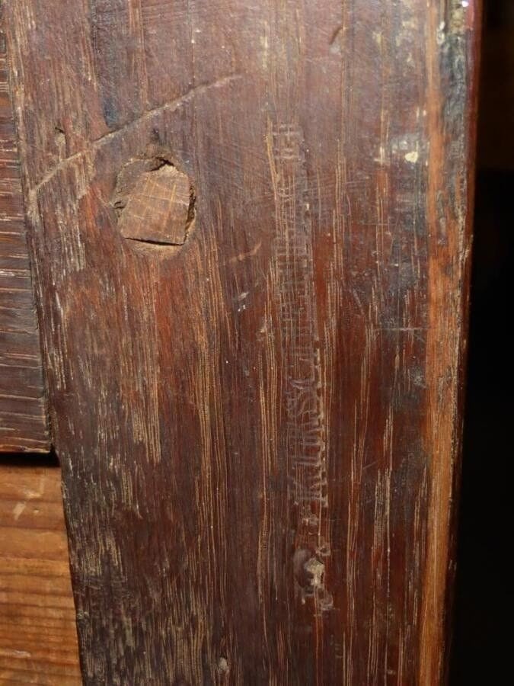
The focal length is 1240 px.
At what distance from the camera does point (442, 561) appear? No need to be exact. Reply in plain English.
Somewhere near 0.15 m.
Where along the depth axis is point (335, 545), counting from the camera? No need to be exact. Reply in plain English.
I'd estimate 0.15 m.
Depth to the wooden plug in hole at (154, 203), please. No need to be exact. Reply in plain English.
It's roughly 0.14 m from the lens.
From where this photo was taken, how far away is point (36, 60)? No need to be exact. Reply in plain English.
It's roughly 0.14 m from the lens.
How far away does point (138, 251) sit from the point where this was shot? No need to be exact. Reply in plain English.
0.14 m from the camera.
